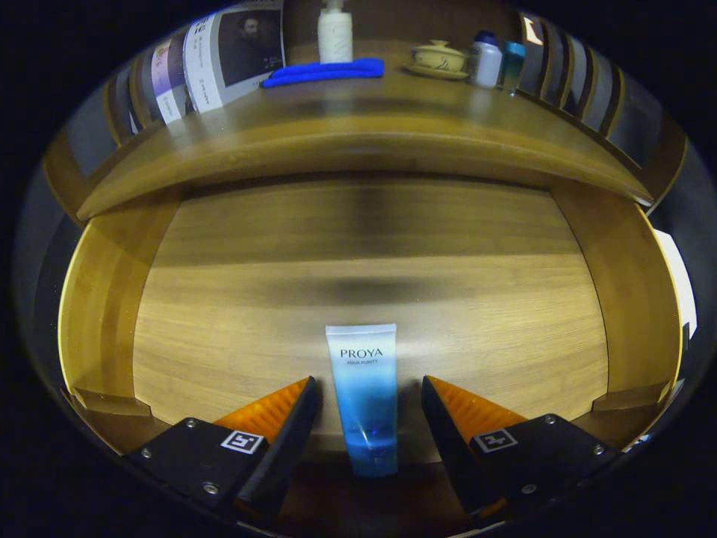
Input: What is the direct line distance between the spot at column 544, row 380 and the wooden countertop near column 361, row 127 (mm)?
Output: 231
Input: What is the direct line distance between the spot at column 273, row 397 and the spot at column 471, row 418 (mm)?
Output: 104
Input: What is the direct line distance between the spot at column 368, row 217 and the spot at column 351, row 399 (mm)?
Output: 173
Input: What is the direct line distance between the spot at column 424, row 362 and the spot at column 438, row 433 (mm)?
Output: 63
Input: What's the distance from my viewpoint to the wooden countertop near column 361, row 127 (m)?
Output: 0.099
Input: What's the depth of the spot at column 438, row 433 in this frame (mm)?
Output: 95
